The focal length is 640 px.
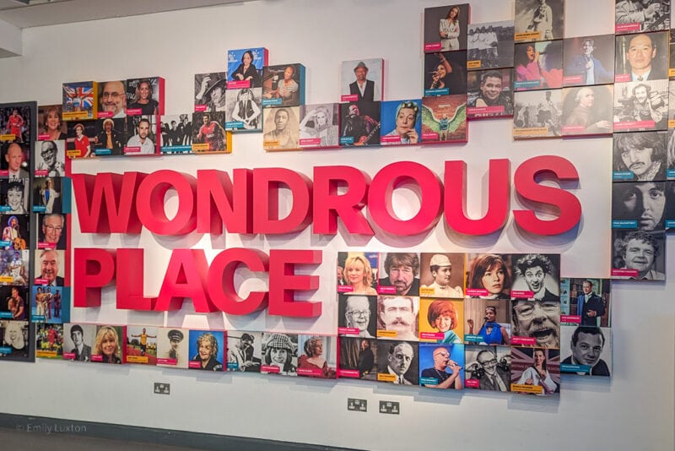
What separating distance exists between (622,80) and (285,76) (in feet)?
7.27

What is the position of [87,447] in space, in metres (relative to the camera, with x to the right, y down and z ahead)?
(-1.87, 1.66, 4.81)

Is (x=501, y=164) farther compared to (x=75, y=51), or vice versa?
(x=75, y=51)

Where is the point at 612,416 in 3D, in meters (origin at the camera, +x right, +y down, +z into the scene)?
(1.67, 1.16, 3.90)

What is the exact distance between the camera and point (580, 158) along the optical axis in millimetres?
3996

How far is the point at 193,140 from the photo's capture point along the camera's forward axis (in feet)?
15.8

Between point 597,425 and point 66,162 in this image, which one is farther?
point 66,162

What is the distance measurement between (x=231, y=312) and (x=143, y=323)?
0.83 metres

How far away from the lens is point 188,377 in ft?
15.8

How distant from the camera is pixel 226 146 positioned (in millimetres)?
4730

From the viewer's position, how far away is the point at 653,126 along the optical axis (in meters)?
3.84

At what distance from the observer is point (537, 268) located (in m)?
4.00

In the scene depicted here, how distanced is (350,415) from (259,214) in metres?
1.53

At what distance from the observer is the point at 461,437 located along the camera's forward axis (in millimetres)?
4191

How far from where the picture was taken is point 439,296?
4.23 metres

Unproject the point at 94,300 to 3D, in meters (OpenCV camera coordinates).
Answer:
(-1.89, 0.58, 5.00)

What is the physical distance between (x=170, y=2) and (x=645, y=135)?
134 inches

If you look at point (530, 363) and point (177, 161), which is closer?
point (530, 363)

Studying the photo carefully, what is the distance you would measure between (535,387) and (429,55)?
2.24 meters

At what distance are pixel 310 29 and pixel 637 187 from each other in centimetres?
243

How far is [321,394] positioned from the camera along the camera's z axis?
4.50 m
